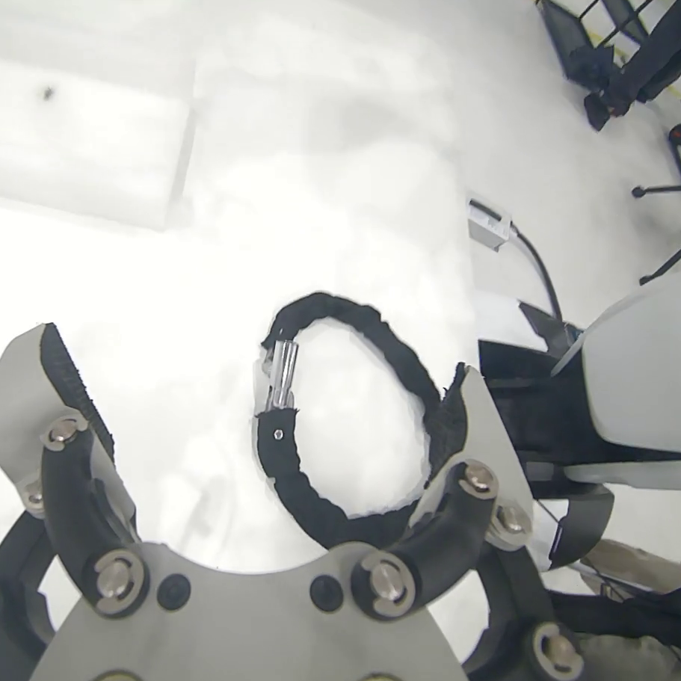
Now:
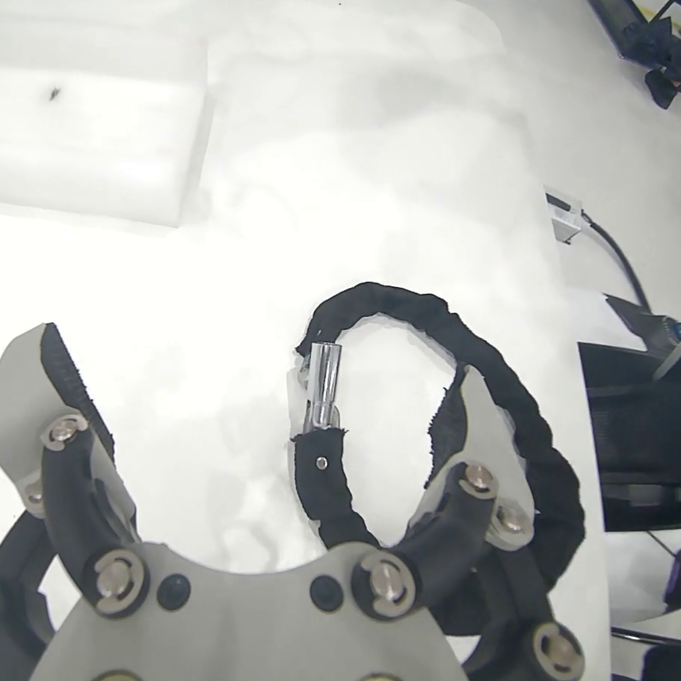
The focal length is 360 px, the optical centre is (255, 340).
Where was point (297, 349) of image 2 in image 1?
[262, 344]
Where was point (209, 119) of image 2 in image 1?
[192, 132]
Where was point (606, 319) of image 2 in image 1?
[517, 322]
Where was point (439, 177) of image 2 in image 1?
[384, 202]
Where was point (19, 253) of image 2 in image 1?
[17, 246]
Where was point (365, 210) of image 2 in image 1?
[323, 227]
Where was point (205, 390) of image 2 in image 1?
[186, 375]
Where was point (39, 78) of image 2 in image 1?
[33, 76]
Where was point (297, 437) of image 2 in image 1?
[260, 414]
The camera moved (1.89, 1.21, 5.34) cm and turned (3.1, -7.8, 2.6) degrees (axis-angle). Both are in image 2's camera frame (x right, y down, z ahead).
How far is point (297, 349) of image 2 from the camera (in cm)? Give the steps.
Same point in image 1: (262, 344)
Lens distortion: small
Without the rotation = (262, 344) rotated by (-3.1, 7.8, -2.6) degrees = (312, 362)
Parallax in x = 312 - 297 = 15 px
Pixels from centre = 312 - 255 = 57 px
Depth = (focal length × move right - pixels from centre × move ahead) / parallax = (360 × 1.89 - 57 × 5.34) / 15 = (680.4 - 304.38) / 15 = 376.02 / 15 = 25.1 cm
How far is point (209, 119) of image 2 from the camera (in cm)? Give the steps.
Same point in image 1: (192, 132)
Lens distortion: small
Without the rotation = (192, 132) rotated by (-3.1, 7.8, -2.6) degrees = (234, 162)
Parallax in y = 162 - 119 = 43 px
Pixels from centre = 162 - 340 = -178 px
Depth = (focal length × move down - pixels from centre × move ahead) / parallax = (360 × 1.21 - (-178) × 5.34) / 43 = (435.6 - (-950.52)) / 43 = 1386.12 / 43 = 32.2 cm
